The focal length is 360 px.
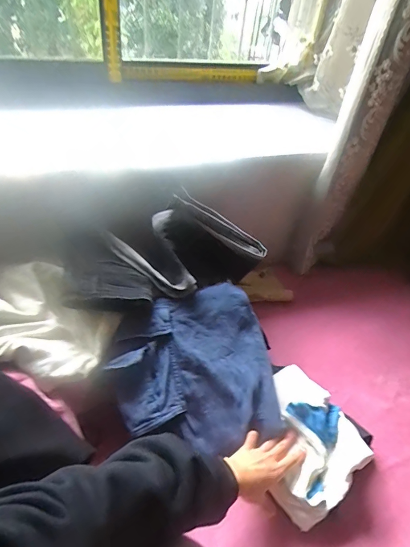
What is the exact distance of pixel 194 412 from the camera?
633mm

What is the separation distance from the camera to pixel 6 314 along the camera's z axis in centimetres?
60.0

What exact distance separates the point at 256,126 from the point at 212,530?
1166 mm

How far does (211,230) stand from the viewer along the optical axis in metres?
0.694

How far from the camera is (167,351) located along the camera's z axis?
2.152 ft

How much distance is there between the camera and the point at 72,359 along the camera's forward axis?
0.616m

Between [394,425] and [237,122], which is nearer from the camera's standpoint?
[394,425]

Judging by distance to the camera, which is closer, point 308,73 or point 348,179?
point 348,179

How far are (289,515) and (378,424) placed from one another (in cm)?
27.1

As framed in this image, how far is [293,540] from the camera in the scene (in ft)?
1.851

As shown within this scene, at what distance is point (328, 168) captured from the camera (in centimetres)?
86.7

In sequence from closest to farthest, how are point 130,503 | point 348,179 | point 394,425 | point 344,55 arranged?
point 130,503
point 394,425
point 348,179
point 344,55

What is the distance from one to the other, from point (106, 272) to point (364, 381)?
60.6cm

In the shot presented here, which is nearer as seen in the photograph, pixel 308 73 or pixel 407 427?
pixel 407 427

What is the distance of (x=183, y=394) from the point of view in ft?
2.091

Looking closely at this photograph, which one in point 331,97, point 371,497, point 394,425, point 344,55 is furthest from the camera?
point 331,97

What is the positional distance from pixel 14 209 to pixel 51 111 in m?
0.260

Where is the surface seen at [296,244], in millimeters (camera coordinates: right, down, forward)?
(254, -80, 994)

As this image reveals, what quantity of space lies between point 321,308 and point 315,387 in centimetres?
33.4

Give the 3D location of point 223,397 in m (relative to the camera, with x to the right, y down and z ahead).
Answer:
(0.033, 0.222, 0.638)

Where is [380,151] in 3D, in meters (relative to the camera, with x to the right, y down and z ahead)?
(0.410, -0.283, 0.832)

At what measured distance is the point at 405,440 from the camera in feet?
2.278

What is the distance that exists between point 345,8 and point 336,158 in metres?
0.448
